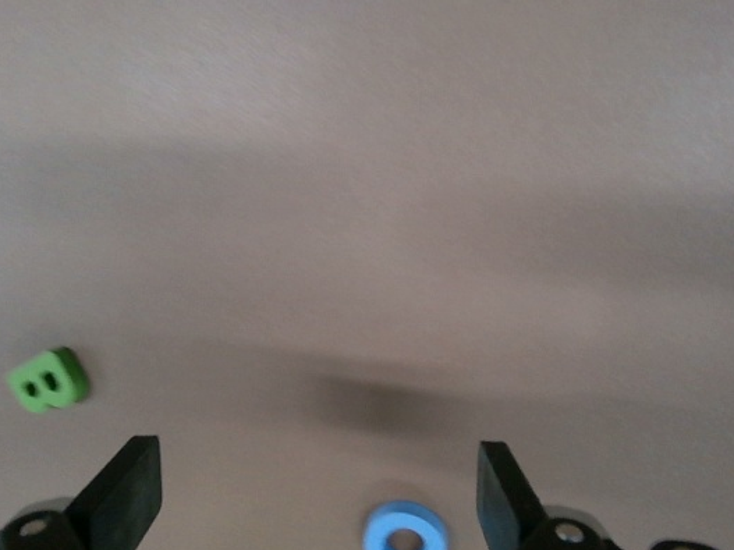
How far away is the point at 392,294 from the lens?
202 millimetres

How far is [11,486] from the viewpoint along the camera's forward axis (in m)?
0.256

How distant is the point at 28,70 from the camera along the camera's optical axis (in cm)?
20.4

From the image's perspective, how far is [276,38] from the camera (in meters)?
0.187

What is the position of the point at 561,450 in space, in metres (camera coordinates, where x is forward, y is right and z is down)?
(0.205, 0.073, 0.066)

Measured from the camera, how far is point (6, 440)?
0.819 feet

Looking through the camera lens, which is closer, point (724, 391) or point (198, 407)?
point (724, 391)

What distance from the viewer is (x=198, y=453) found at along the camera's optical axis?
0.233m

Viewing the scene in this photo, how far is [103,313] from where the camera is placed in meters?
0.225

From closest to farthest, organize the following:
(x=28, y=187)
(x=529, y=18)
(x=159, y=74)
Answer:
(x=529, y=18), (x=159, y=74), (x=28, y=187)

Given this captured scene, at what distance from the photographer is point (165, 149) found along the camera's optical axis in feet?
0.666

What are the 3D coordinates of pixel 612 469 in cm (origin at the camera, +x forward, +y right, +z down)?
(20.4, 9.1, 7.3)

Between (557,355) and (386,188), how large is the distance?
0.086 metres

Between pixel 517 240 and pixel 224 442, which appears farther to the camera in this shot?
pixel 224 442

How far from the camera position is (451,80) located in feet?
0.593

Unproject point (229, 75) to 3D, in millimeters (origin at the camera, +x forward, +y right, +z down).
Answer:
(192, -50, -72)

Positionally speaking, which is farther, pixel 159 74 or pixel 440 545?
pixel 440 545

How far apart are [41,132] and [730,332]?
26.6 cm

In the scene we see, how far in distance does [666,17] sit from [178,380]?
221mm

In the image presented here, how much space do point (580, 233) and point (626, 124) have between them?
3.8cm

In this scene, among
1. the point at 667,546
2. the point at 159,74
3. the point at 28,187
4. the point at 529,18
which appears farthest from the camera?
the point at 28,187

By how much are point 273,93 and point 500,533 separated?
0.155 m
